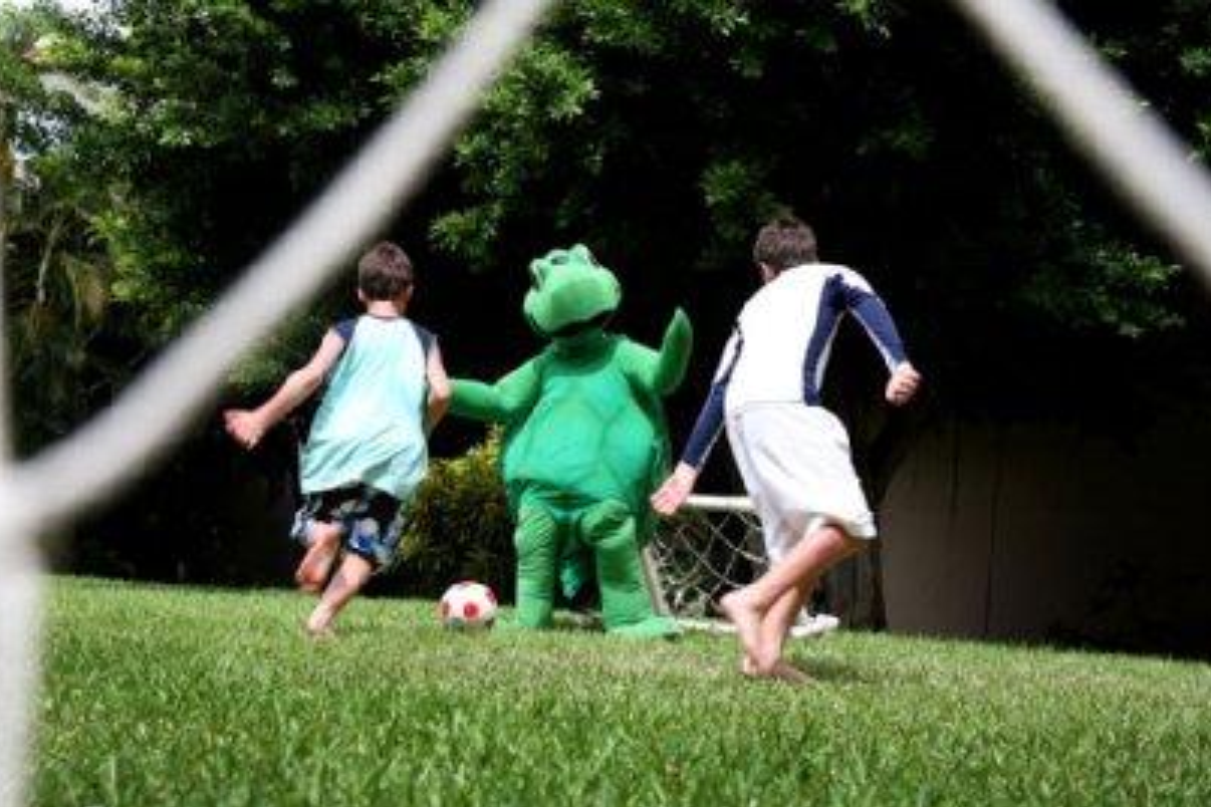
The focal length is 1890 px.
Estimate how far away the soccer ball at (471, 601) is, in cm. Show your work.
Endpoints: (438, 604), (497, 604)
True span ≈ 22.4 cm
Apparent span = 497 - 438 = 59 px
Distance = focal length * true span / apparent span = 1890 * 22.4 / 59 = 717.6 cm
